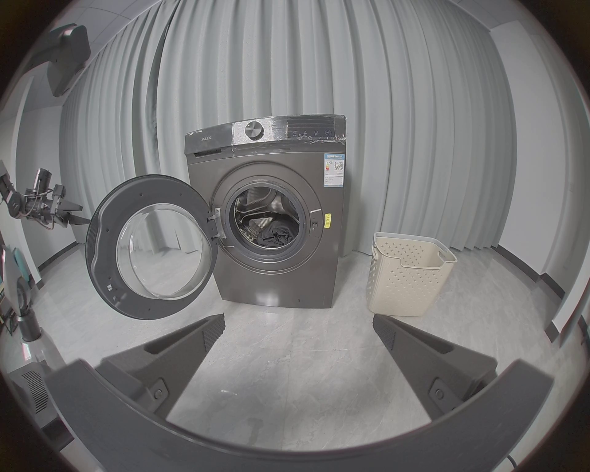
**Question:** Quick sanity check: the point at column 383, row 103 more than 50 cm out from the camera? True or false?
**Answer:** True.

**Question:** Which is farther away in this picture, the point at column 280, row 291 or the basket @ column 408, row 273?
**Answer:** The point at column 280, row 291.

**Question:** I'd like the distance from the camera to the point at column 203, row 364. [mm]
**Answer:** 484 mm.

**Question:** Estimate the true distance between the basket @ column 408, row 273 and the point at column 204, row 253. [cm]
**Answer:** 83 cm.

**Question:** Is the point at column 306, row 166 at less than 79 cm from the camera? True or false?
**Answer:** True.

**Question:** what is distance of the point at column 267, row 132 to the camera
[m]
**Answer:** 0.46 m.

